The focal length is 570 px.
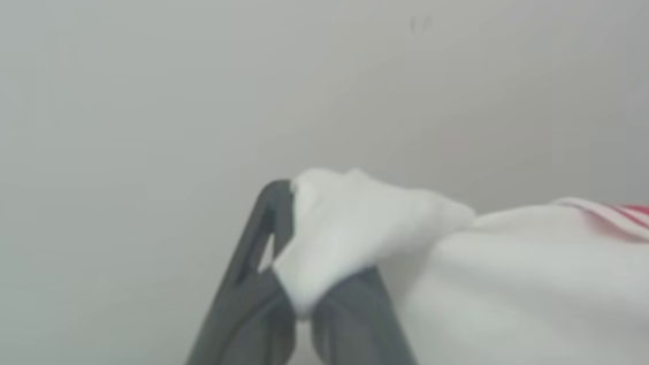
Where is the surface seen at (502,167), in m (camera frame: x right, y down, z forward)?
(0.172, -0.014, 0.546)

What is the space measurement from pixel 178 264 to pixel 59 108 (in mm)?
183

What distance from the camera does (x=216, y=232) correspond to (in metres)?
0.535

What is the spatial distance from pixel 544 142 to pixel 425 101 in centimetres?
13.3

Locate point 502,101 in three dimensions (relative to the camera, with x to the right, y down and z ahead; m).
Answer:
(0.161, -0.073, 0.510)

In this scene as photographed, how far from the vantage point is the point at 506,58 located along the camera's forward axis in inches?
19.28

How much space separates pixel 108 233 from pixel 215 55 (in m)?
0.196

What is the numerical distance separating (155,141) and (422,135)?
236 mm

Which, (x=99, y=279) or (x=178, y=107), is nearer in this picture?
(x=178, y=107)

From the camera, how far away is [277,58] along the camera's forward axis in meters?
0.461

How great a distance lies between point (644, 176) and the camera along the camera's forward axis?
58.0 cm

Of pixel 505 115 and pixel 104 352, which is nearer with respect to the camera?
pixel 505 115

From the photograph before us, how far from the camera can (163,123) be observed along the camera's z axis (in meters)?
0.475

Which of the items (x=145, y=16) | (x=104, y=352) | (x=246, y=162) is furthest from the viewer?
(x=104, y=352)

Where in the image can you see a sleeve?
(517, 312)

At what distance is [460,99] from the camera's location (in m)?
0.502

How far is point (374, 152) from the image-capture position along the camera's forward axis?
20.30 inches

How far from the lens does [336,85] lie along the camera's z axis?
0.480 m
